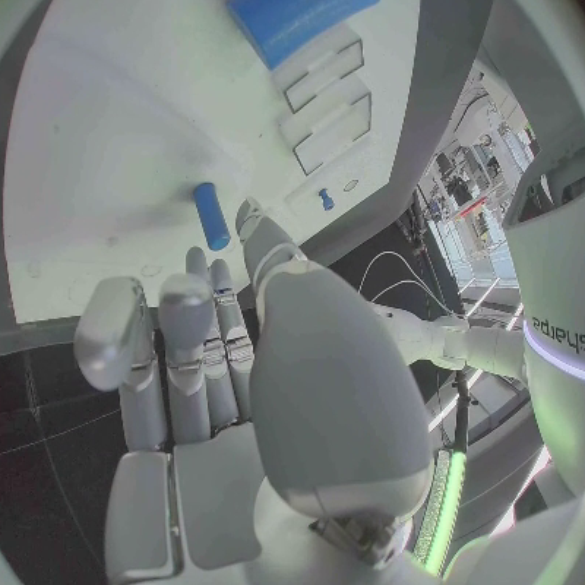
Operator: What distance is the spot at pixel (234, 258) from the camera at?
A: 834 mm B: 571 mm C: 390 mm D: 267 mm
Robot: D
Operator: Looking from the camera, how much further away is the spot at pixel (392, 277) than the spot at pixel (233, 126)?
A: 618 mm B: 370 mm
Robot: A
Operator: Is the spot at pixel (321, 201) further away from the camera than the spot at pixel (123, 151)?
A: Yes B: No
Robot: A
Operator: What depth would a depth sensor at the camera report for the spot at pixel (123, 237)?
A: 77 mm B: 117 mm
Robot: B
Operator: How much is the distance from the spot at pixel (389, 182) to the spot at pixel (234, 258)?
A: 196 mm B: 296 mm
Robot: B
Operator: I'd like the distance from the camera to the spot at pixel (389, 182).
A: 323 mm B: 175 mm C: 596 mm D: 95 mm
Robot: A
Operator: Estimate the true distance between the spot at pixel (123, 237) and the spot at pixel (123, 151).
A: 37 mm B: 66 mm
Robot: B
